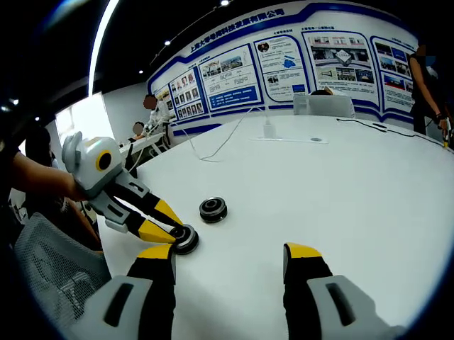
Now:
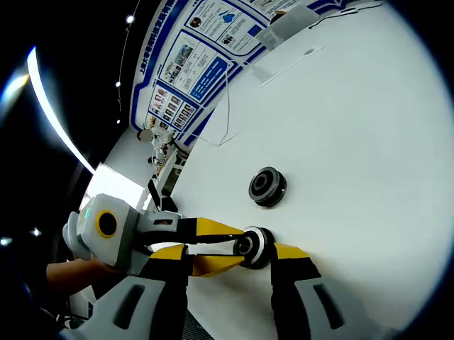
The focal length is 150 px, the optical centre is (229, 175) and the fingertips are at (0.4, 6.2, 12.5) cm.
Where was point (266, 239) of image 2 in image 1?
[193, 238]
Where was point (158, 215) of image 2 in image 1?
[134, 180]
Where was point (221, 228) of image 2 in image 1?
[171, 214]
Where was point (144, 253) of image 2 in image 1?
[110, 197]
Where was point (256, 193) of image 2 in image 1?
[204, 208]
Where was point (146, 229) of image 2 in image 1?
[121, 183]
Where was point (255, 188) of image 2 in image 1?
[205, 205]
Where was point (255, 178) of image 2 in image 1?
[209, 199]
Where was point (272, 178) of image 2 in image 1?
[219, 206]
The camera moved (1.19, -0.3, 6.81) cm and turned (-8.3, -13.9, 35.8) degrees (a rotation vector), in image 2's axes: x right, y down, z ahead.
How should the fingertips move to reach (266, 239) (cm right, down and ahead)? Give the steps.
In image 1: (193, 238)
Lens distortion: too large to triangulate
Depth by eye ≈ 12.2 cm
Right of the camera ≈ 3.3 cm
Down from the camera ≈ 5.7 cm
From the fingertips = (right, down, depth) - fingertips = (3.3, 5.7, 12.2) - (0.4, 6.2, 12.5) = (2.9, -0.5, -0.3) cm
Between the fingers? maybe
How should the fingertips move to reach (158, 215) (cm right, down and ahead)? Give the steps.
In image 1: (134, 180)
Lens distortion: too large to triangulate
Depth by eye ≈ 15.8 cm
Right of the camera ≈ -8.4 cm
Down from the camera ≈ 4.7 cm
From the fingertips = (right, down, depth) - fingertips = (-8.4, 4.7, 15.8) - (0.4, 6.2, 12.5) = (-8.8, -1.5, 3.3) cm
Between the fingers? no
